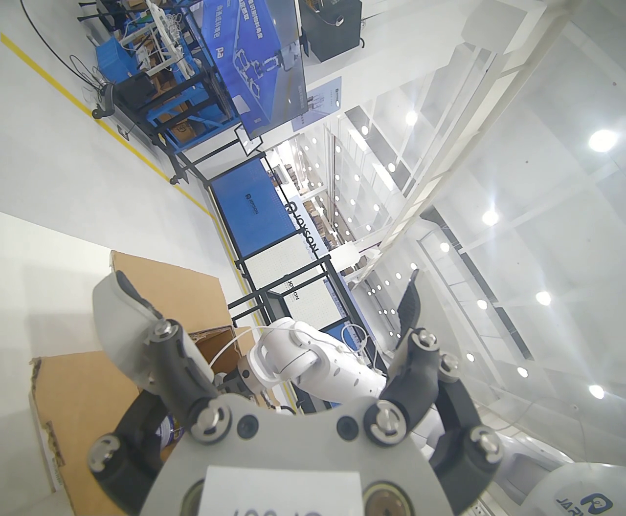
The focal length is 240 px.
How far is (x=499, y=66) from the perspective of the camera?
358.7 cm

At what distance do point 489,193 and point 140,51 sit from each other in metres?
6.002

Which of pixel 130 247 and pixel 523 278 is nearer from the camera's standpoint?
pixel 130 247

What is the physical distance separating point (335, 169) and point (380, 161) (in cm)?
102.8

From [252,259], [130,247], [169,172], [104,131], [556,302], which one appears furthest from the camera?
[556,302]

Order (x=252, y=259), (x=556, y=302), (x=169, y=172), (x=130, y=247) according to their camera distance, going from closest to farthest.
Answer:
(x=130, y=247) → (x=169, y=172) → (x=252, y=259) → (x=556, y=302)

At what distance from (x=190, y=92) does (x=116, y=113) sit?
2.605 feet

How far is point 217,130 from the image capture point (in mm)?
3071

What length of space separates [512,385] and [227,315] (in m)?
7.532

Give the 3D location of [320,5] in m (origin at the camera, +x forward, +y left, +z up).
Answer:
(2.555, -0.246, 3.037)

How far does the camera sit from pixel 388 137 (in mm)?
4913

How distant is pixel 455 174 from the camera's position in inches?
194.09

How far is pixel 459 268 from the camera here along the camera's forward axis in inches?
210.36

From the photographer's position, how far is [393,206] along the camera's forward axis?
17.510 feet

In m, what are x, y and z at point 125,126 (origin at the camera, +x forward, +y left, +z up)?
(2.134, 1.664, 1.297)

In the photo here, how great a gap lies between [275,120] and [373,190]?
3399 mm

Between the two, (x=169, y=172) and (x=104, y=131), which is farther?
(x=169, y=172)

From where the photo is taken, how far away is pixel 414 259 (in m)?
5.962

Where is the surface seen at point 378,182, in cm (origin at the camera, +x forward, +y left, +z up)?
(526.1, -178.9, 181.6)

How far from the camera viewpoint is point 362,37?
121.64 inches

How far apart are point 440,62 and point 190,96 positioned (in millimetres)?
3978

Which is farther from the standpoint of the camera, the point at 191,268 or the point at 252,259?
the point at 252,259

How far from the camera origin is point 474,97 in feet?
12.946
